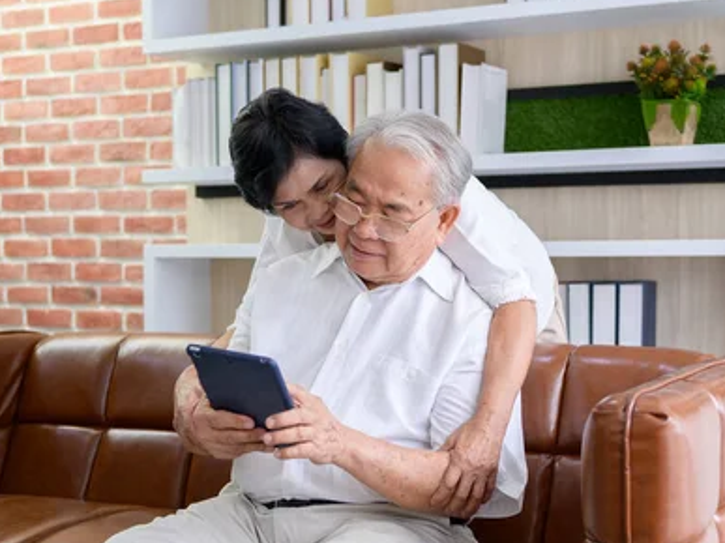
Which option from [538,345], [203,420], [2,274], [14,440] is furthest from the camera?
[2,274]

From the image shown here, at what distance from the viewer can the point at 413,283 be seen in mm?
2186

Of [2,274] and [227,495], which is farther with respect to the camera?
[2,274]

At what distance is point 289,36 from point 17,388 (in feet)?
4.01

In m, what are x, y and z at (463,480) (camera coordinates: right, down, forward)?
(0.16, 0.34, 1.97)

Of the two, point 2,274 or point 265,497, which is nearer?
point 265,497

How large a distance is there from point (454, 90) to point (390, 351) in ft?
4.27

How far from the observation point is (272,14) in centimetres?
360

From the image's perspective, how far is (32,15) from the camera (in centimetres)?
458

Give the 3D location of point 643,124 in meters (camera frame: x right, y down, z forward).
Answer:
(0.74, -0.39, 3.18)

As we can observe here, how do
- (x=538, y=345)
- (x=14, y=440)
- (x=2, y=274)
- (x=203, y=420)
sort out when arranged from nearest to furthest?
(x=203, y=420)
(x=538, y=345)
(x=14, y=440)
(x=2, y=274)

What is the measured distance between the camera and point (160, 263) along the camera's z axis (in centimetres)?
377

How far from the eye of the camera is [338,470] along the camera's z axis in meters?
2.06

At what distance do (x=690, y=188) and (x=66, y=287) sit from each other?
2.43 metres

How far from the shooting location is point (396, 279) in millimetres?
2156

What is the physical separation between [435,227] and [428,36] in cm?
139

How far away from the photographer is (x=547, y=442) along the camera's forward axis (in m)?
2.35

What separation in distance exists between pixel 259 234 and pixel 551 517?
1778 millimetres

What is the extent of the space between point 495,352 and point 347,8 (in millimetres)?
1653

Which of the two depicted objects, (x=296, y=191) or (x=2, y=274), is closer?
(x=296, y=191)

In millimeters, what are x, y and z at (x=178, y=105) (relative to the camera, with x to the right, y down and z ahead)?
(-562, -508, 3731)

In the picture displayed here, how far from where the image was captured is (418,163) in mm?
2036

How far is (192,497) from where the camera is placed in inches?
108
